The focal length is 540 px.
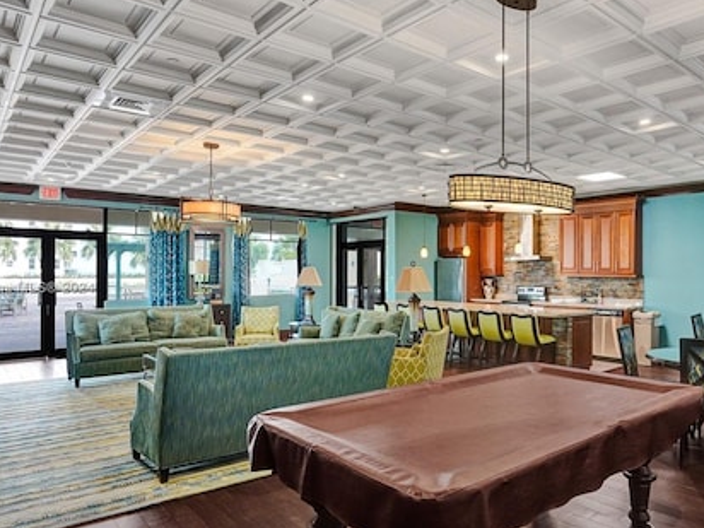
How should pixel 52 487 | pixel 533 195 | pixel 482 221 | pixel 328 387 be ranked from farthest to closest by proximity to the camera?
pixel 482 221, pixel 328 387, pixel 52 487, pixel 533 195

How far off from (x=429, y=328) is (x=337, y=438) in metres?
7.00

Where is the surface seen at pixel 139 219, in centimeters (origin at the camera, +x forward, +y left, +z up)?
(1100, 399, 83)

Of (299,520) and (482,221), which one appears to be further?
(482,221)

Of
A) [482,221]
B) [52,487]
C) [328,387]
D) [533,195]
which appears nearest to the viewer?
[533,195]

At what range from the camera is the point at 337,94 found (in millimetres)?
4576

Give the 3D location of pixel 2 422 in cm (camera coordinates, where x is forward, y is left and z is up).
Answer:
(557, 329, -153)

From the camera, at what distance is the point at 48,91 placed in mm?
4860

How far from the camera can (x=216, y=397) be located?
4.05 m

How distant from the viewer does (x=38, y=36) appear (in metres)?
3.69

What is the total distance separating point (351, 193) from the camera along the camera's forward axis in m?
9.89

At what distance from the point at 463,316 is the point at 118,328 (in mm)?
4865

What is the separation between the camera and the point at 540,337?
6.92 meters

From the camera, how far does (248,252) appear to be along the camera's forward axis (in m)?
12.0

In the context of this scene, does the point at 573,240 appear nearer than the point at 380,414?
No

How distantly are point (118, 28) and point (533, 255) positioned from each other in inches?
324

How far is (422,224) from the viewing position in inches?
454

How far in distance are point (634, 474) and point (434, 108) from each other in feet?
11.3

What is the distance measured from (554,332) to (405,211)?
4.60 m

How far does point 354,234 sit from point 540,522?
10139 millimetres

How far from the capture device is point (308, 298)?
10896 millimetres

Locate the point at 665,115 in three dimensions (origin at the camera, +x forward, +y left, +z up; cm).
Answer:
(463, -285, 135)

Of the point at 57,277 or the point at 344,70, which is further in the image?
the point at 57,277
